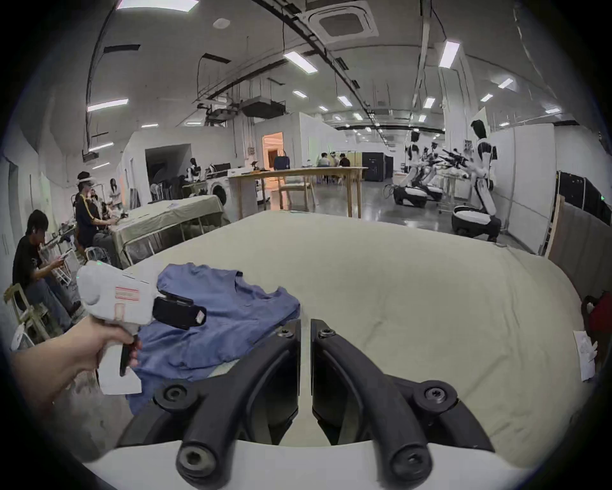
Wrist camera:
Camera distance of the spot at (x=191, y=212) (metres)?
Around 1.559 m.
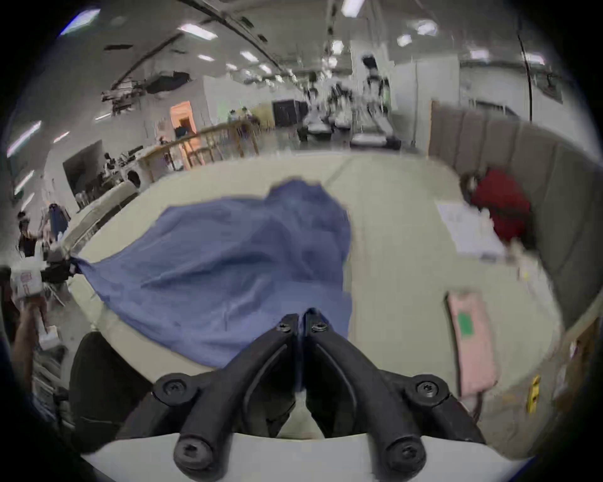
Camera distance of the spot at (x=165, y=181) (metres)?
Around 1.043 m.
